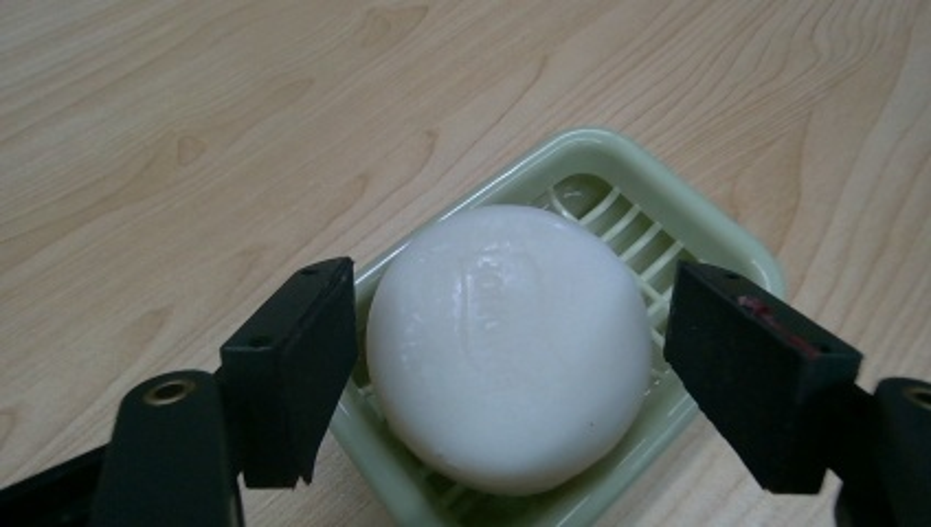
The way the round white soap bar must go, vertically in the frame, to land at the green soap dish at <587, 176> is up.
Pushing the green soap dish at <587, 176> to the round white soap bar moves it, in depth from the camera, closer
